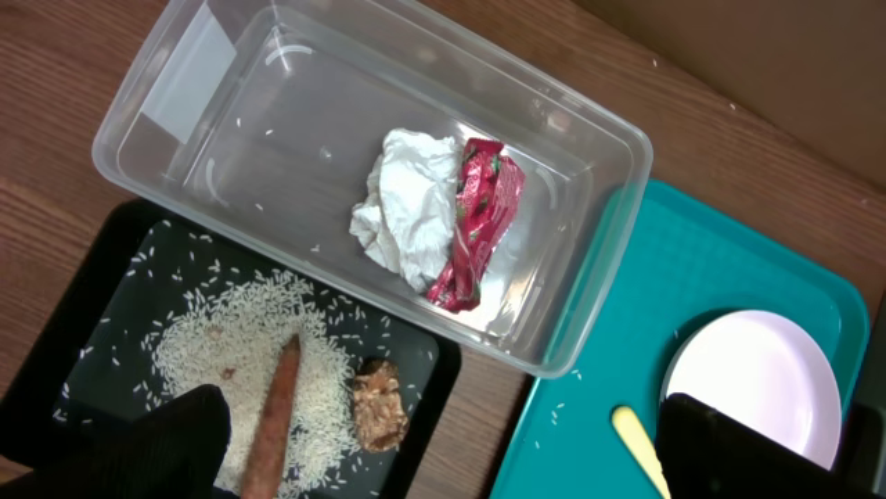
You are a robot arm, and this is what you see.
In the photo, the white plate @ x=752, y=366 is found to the right of the gripper.
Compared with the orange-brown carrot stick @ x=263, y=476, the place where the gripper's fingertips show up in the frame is higher.
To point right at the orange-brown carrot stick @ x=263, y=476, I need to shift 0.132 m left and 0.220 m down.
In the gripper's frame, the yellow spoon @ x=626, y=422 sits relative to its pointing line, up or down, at 0.234 m down.
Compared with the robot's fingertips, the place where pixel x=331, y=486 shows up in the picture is lower.
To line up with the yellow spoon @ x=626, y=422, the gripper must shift right.
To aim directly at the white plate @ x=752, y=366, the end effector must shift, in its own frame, down.
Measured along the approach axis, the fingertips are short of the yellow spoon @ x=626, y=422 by 0.215 m.
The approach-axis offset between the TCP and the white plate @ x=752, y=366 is 0.261 m.
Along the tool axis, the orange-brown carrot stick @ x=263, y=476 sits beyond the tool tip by 0.150 m.
